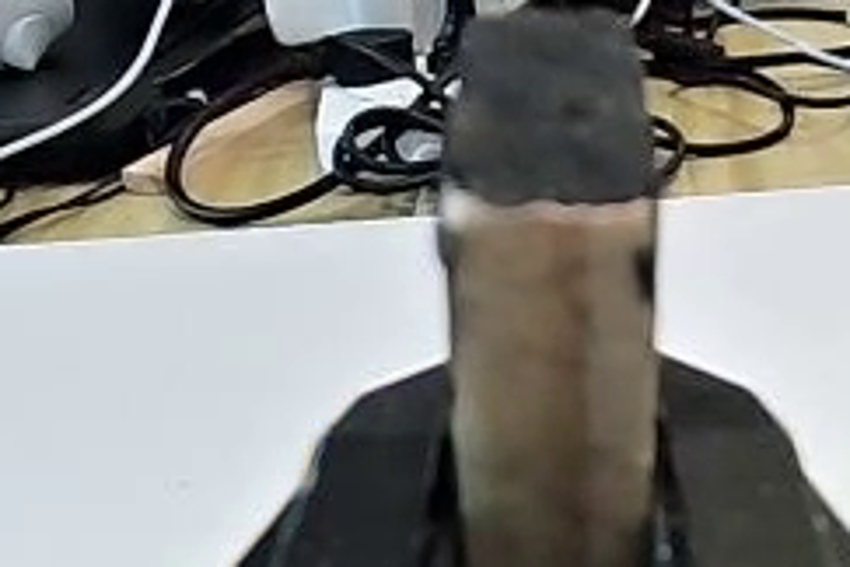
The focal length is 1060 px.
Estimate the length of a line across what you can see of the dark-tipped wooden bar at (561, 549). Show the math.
Physical size: about 1.2 cm
Edge pixels: (462, 548), (644, 550)
Size in pixels = sqrt((644 - 462)^2 + (550 - 548)^2) = 182 px
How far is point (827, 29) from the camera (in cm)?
59.9
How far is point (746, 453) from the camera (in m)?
0.07
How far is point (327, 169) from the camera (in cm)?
43.9
